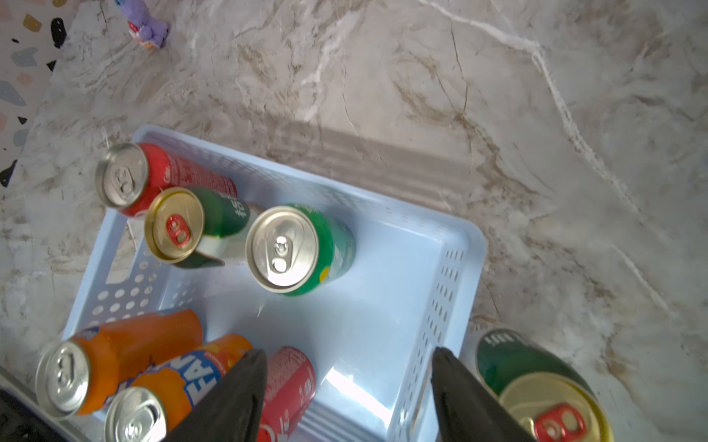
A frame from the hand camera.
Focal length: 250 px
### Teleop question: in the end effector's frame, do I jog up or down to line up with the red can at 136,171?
It's up in the gripper's frame.

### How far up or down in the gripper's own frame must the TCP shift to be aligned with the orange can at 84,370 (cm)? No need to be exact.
Shift 10 cm down.

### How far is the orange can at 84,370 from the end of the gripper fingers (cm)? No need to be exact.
24 cm.

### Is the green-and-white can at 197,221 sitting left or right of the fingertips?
Hmm, left.

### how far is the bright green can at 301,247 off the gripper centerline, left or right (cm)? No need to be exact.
From here, 3 cm to the left.

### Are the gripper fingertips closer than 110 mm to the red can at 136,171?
nope

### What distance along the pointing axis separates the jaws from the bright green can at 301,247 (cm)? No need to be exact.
8 cm along the approach axis.

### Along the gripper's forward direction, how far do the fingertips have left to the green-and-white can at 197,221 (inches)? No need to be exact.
The green-and-white can at 197,221: 4 in.

